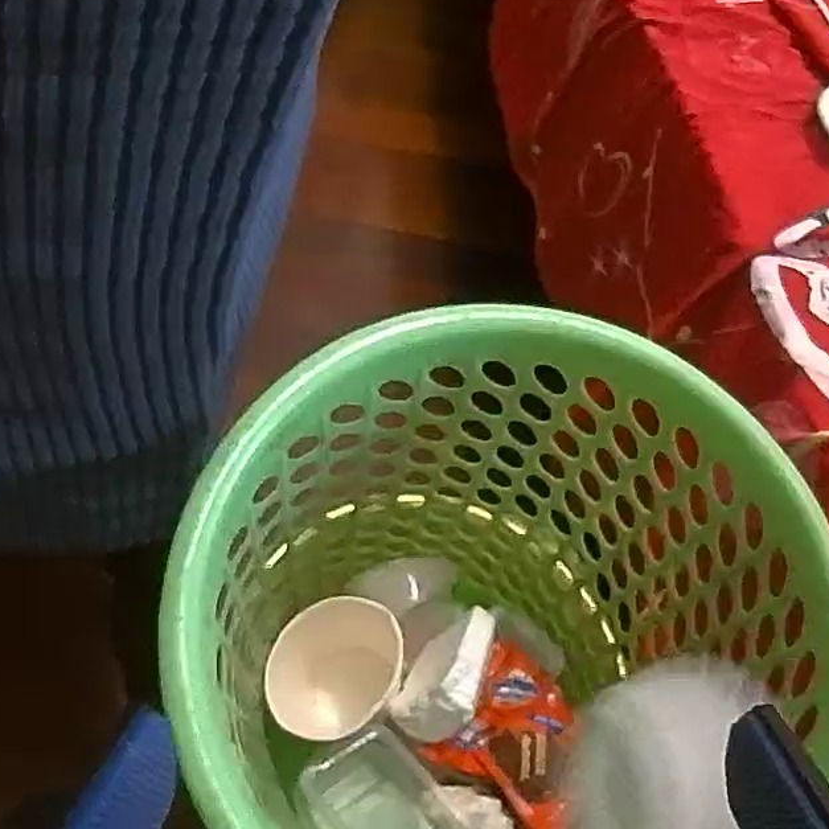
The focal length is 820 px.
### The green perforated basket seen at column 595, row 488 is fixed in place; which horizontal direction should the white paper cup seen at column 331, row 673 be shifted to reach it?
right

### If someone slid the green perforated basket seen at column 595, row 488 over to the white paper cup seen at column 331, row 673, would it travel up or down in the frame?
down

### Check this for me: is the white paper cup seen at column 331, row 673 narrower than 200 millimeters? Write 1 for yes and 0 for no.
1

